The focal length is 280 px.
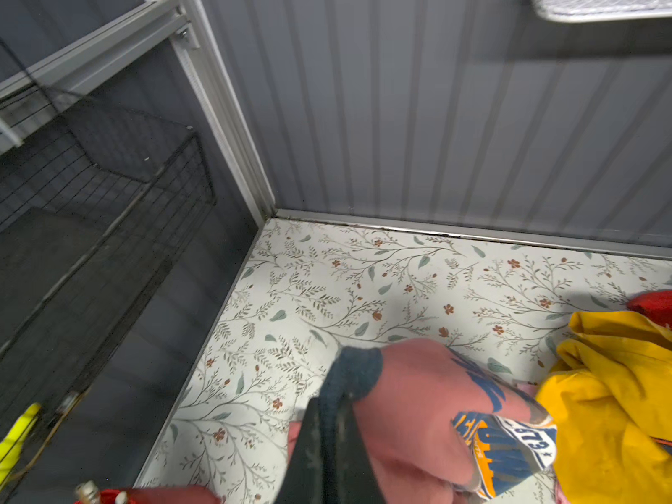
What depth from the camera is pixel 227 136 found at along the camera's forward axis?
0.521 m

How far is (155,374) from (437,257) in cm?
51.1

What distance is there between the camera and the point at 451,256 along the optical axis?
1.735 ft

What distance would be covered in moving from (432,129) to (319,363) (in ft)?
1.277

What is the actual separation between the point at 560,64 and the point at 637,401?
35.8 cm

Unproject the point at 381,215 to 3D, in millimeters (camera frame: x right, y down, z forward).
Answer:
(100, -75, 631)

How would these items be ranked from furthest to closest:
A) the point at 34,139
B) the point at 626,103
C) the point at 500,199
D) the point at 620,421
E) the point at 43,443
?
the point at 500,199, the point at 626,103, the point at 620,421, the point at 34,139, the point at 43,443

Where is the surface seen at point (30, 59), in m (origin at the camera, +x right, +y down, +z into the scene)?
(-0.287, -0.170, 0.257)

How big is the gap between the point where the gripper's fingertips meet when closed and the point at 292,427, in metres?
0.351

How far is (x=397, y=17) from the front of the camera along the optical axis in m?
0.355

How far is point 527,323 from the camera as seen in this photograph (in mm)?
443

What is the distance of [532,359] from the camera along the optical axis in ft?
1.358

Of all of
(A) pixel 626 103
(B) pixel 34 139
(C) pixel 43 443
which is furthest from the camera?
(A) pixel 626 103

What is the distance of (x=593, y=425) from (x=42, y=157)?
2.048ft

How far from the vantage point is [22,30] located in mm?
250

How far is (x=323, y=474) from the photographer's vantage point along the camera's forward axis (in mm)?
70

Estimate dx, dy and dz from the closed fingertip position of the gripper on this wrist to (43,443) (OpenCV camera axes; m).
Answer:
(-0.181, 0.062, 0.078)

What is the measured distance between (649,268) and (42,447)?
29.69 inches

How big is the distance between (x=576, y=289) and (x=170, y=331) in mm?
660

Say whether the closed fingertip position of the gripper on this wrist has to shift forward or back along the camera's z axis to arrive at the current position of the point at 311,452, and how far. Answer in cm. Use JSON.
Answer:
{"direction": "back", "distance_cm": 2.4}

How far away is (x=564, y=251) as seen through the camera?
19.94 inches

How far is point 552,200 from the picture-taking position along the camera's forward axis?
497 millimetres

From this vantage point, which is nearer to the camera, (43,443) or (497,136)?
(43,443)

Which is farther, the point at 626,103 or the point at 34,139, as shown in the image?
the point at 626,103

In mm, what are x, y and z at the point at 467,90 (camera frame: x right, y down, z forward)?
(181, -210, 399)

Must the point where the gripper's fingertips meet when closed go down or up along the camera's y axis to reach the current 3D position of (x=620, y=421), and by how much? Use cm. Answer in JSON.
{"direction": "down", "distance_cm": 11.2}
